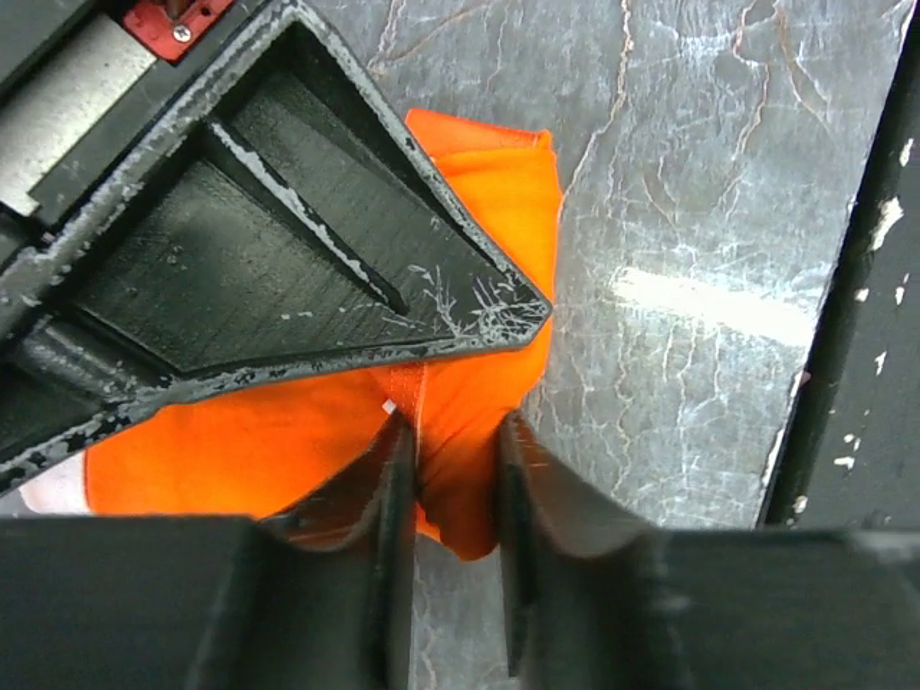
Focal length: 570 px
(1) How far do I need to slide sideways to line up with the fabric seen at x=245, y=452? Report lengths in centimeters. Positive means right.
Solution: -6.0
